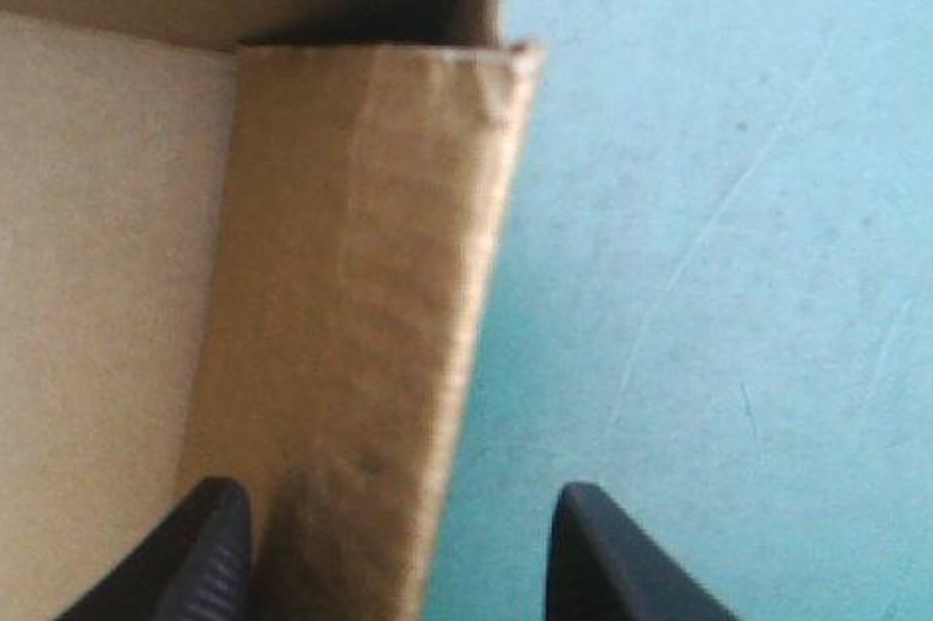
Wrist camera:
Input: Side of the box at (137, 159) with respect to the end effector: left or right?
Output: left
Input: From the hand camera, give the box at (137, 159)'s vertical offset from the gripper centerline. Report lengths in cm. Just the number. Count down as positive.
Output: -3.1
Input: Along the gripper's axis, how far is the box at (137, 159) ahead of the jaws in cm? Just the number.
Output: 8.0
